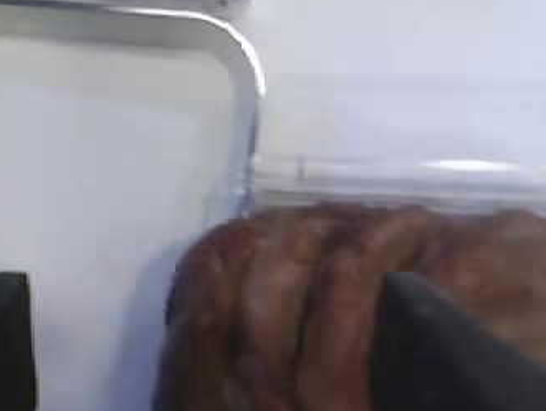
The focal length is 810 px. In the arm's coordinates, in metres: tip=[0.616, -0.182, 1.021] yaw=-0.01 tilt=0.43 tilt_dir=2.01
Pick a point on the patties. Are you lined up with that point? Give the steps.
Patties: at (335, 325)
Spot straight below the gripper: (277, 256)
Error right in the picture ≈ 0.017 m
Error up in the picture ≈ -0.019 m
Picture right, in the arm's axes = (cos(yaw), sin(yaw)) = (cos(-0.01), sin(-0.01)) = (1.000, -0.010)
Picture up, in the arm's axes = (-sin(yaw), cos(yaw)) = (0.010, 1.000)
Move = error right · picture right + error up · picture up = 0.017 · (1.000, -0.010) + (-0.019) · (0.010, 1.000) = (0.017, -0.019) m
Target = tip + move = (0.616, -0.182) + (0.017, -0.019) = (0.633, -0.201) m
Length of the move = √(0.017² + (-0.019)²) = 0.025 m
Lined up (within 0.02 m)? 0.025 ≥ 0.02, so no
